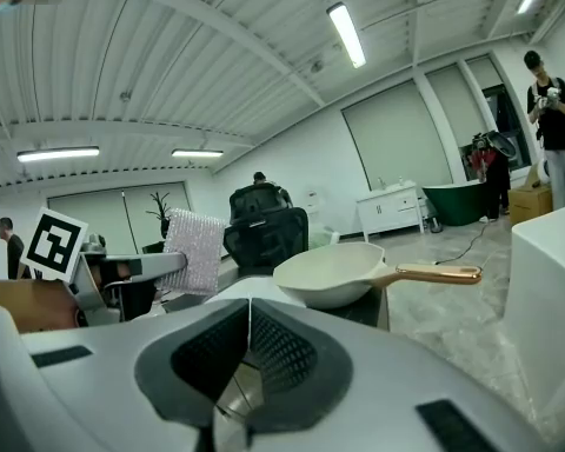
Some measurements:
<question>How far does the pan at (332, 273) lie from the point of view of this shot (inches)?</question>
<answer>23.2 in</answer>
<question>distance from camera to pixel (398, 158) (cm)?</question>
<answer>293.6 cm</answer>
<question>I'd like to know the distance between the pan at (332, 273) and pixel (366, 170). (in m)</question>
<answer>3.300 m</answer>
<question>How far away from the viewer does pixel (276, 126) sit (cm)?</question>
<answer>365.2 cm</answer>
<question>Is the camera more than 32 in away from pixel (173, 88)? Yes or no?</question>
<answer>Yes</answer>
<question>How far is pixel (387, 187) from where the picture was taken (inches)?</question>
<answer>120.1 in</answer>
